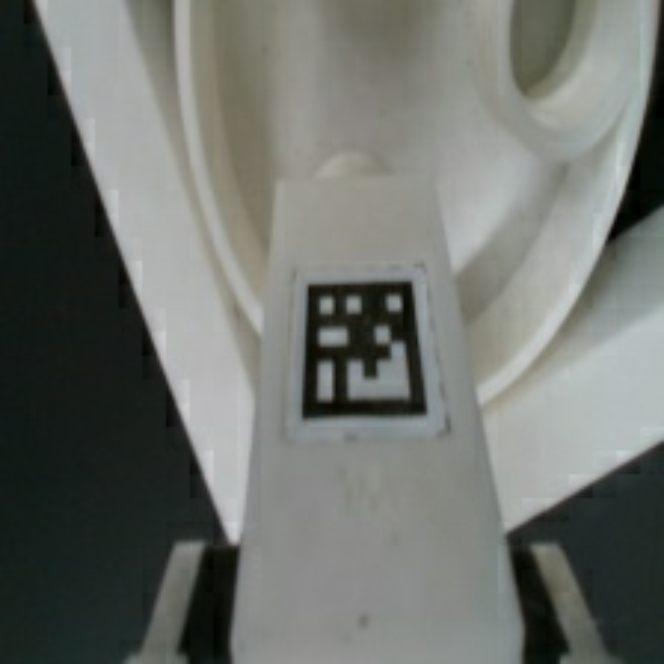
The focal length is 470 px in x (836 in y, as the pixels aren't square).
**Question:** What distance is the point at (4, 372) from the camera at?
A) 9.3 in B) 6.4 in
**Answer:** B) 6.4 in

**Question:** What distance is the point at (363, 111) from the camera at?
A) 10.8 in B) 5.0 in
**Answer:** B) 5.0 in

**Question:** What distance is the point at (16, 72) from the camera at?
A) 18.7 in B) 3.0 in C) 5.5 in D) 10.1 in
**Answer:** C) 5.5 in

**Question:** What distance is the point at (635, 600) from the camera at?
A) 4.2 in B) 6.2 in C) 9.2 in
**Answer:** B) 6.2 in

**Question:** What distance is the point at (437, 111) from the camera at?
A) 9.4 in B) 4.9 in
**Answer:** B) 4.9 in

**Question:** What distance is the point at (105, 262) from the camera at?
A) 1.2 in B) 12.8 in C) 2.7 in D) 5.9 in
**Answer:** D) 5.9 in

